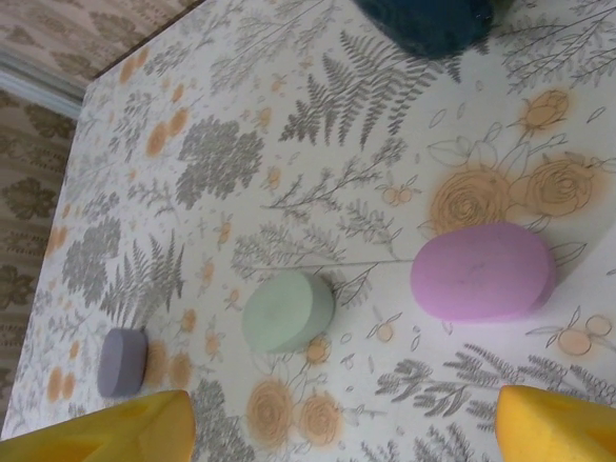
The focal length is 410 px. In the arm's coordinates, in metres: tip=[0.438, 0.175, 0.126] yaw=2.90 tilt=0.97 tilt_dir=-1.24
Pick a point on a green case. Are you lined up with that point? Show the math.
Green case: at (289, 312)
Spot straight below the gripper: (504, 398)
Gap right in the picture ≈ -0.103 m
Gap up in the picture ≈ 0.048 m
Picture right, in the arm's axes = (cos(yaw), sin(yaw)) = (cos(2.90), sin(2.90)) = (-0.971, 0.239)
Picture up, in the arm's axes = (-sin(yaw), cos(yaw)) = (-0.239, -0.971)
Move = gap right × picture right + gap up × picture up = -0.103 × (-0.971, 0.239) + 0.048 × (-0.239, -0.971) = (0.089, -0.071) m
Target = tip + move = (0.438, 0.175) + (0.089, -0.071) = (0.527, 0.104) m
Length of the move = √(0.089² + (-0.071)²) = 0.114 m
Lined up (within 0.02 m)? 0.114 ≥ 0.02, so no
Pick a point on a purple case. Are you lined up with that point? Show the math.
Purple case: at (482, 272)
Spot straight below the gripper: (504, 398)
Gap right in the picture ≈ 0.007 m, after correcting for the viewing angle (in raw pixels, the point is left of the landing spot)
Gap up in the picture ≈ 0.050 m
Picture right, in the arm's axes = (cos(yaw), sin(yaw)) = (cos(2.90), sin(2.90)) = (-0.971, 0.239)
Picture up, in the arm's axes = (-sin(yaw), cos(yaw)) = (-0.239, -0.971)
Move = gap right × picture right + gap up × picture up = 0.007 × (-0.971, 0.239) + 0.050 × (-0.239, -0.971) = (-0.019, -0.047) m
Target = tip + move = (0.438, 0.175) + (-0.019, -0.047) = (0.419, 0.128) m
Length of the move = √((-0.019)² + (-0.047)²) = 0.051 m
Lined up (within 0.02 m)? 0.051 ≥ 0.02, so no
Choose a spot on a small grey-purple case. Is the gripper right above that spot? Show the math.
Small grey-purple case: at (122, 361)
Spot straight below the gripper: (504, 398)
Gap right in the picture ≈ -0.298 m
Gap up in the picture ≈ 0.032 m
Picture right, in the arm's axes = (cos(yaw), sin(yaw)) = (cos(2.90), sin(2.90)) = (-0.971, 0.239)
Picture up, in the arm's axes = (-sin(yaw), cos(yaw)) = (-0.239, -0.971)
Move = gap right × picture right + gap up × picture up = -0.298 × (-0.971, 0.239) + 0.032 × (-0.239, -0.971) = (0.282, -0.102) m
Target = tip + move = (0.438, 0.175) + (0.282, -0.102) = (0.720, 0.073) m
Length of the move = √(0.282² + (-0.102)²) = 0.300 m
Lined up (within 0.02 m)? 0.300 ≥ 0.02, so no
